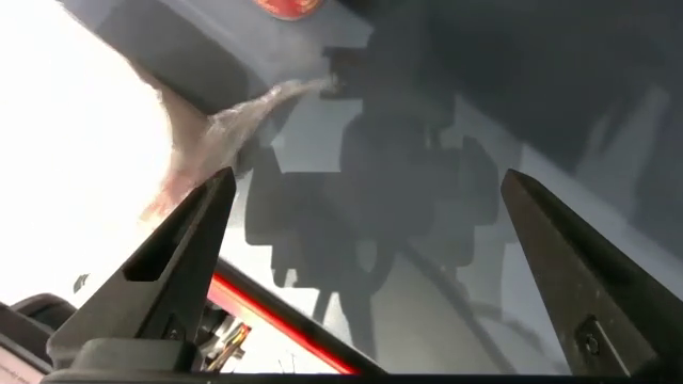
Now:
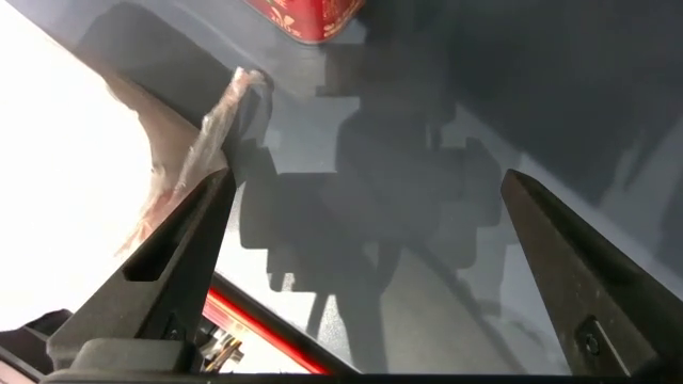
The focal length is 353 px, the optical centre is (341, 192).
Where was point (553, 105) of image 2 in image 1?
[525, 76]
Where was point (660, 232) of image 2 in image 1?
[632, 199]
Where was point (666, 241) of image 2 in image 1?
[639, 208]
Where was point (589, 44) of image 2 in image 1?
[559, 16]
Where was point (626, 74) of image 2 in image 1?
[596, 45]
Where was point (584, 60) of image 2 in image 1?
[554, 32]
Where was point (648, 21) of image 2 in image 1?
out of view
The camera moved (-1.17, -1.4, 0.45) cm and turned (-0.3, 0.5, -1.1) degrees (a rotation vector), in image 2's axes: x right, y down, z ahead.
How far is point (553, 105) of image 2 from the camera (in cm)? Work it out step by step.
In image 1: (525, 76)
Lens distortion: small
With the camera's turn undone = (525, 76) rotated by (0.3, -0.5, 1.1) degrees = (524, 78)
Shift in x = 524 − 553 = -29 px
Pixels from centre = 524 − 341 = 183 px
Depth = (focal length × move right − pixels from centre × move ahead) ÷ shift = (353 × (-1.17) − 183 × 0.45) ÷ (-29) = (-413.01 − 82.35) ÷ (-29) = -495.36 ÷ (-29) = 17.1 cm
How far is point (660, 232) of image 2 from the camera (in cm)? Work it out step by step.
In image 1: (632, 199)
Lens distortion: small
With the camera's turn undone = (632, 199) rotated by (0.3, -0.5, 1.1) degrees = (627, 203)
Shift in x = 627 − 660 = -33 px
Pixels from centre = 627 − 341 = 286 px
Depth = (focal length × move right − pixels from centre × move ahead) ÷ shift = (353 × (-1.17) − 286 × 0.45) ÷ (-33) = (-413.01 − 128.7) ÷ (-33) = -541.71 ÷ (-33) = 16.4 cm
